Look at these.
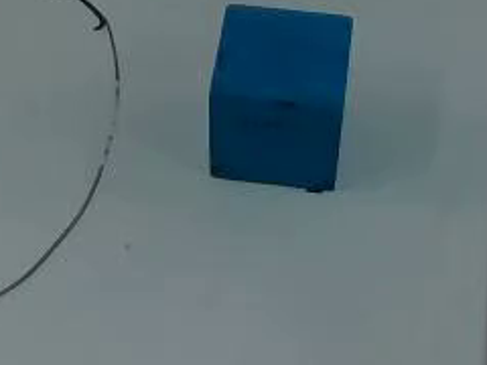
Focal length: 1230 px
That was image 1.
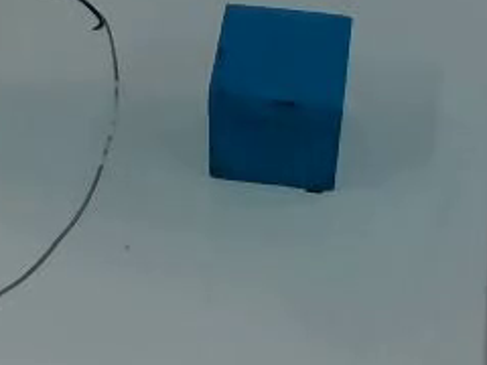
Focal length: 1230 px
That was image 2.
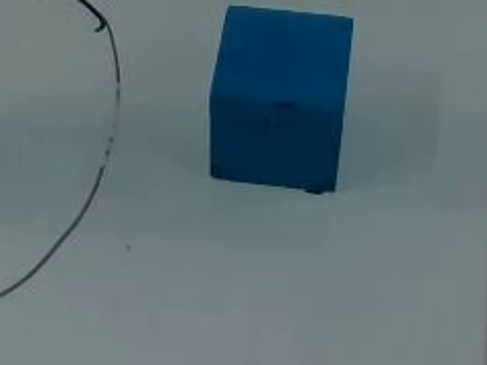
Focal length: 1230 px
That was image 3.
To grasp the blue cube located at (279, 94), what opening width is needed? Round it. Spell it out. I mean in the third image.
two inches
